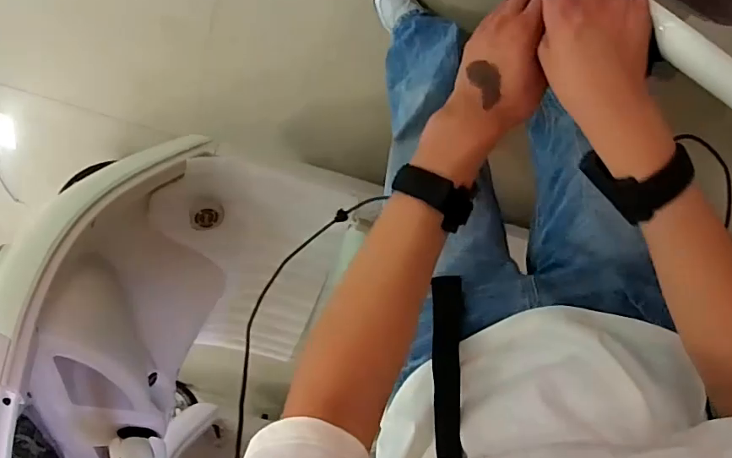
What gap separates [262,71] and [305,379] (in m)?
1.213

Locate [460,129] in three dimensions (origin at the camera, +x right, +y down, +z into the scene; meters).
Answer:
(0.071, -0.075, 0.381)

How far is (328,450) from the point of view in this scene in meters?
0.317

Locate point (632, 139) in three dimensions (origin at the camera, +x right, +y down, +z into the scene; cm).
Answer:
(18.0, -6.2, 31.7)

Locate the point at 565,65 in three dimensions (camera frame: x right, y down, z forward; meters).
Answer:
(0.138, -0.116, 0.332)

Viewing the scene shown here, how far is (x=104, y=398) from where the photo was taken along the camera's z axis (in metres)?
0.945

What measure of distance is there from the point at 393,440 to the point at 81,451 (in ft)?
3.267

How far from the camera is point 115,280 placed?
106.2 centimetres

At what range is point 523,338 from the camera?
0.457 meters

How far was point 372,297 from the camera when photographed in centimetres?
35.4

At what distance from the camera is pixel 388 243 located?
0.362 meters

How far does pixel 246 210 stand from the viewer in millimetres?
1222

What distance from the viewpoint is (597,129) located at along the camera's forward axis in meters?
0.331

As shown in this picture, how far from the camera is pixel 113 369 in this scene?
89.9 centimetres
